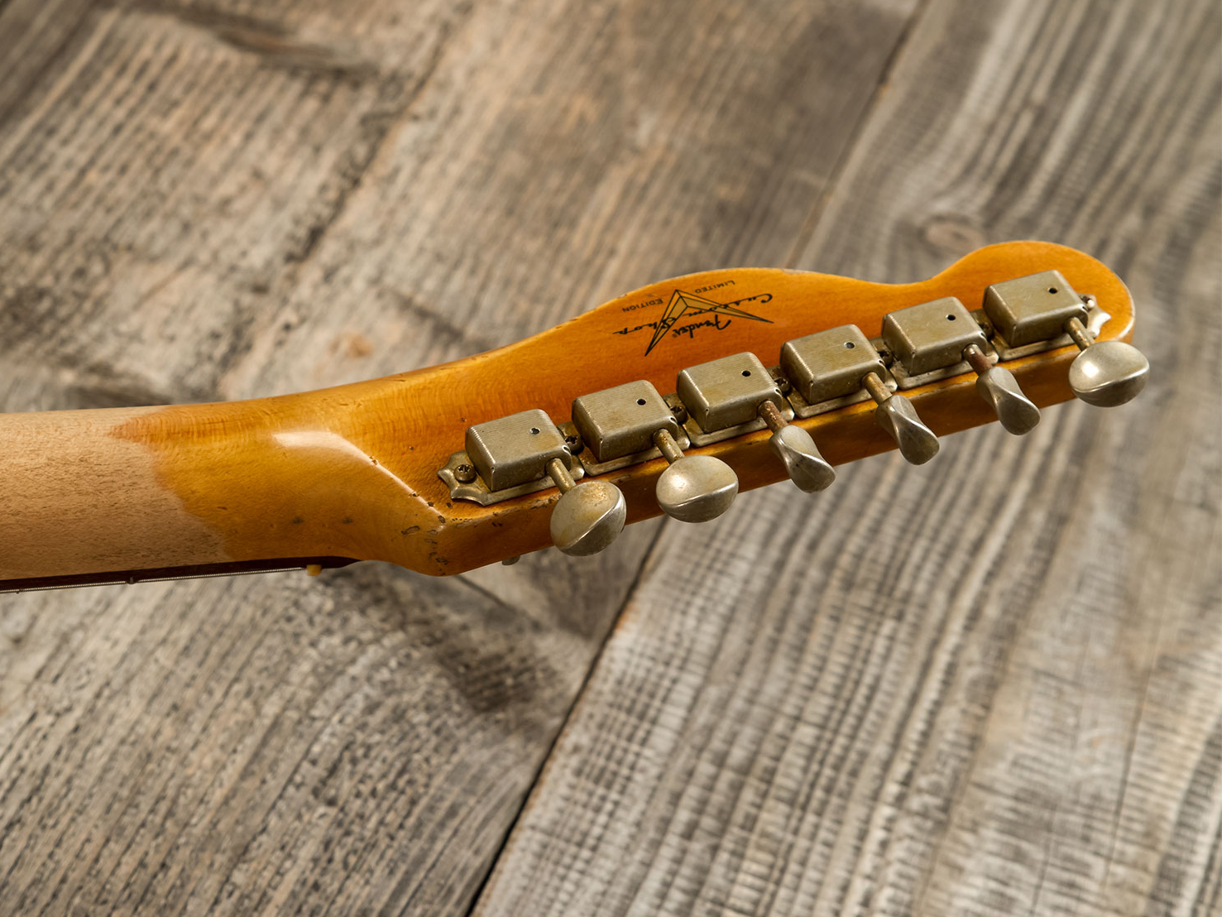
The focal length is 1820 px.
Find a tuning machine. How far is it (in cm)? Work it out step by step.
Pixel: (1060, 322)
Edge pixels: (994, 285), (1139, 393)
Apparent size = sqrt((1139 - 994)**2 + (393 - 285)**2) = 181 px
Real size ~ 3.9 cm
Depth = focal length * real size / apparent size = 1820 * 3.9 / 181 = 39.2 cm
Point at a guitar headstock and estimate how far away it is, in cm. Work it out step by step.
Pixel: (650, 413)
Edge pixels: (181, 494), (1127, 316)
Apparent size = sqrt((1127 - 181)**2 + (494 - 316)**2) = 963 px
Real size ~ 20.5 cm
Depth = focal length * real size / apparent size = 1820 * 20.5 / 963 = 38.7 cm
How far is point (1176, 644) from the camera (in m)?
0.497
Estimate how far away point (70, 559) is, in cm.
37.8
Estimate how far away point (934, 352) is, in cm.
38.6
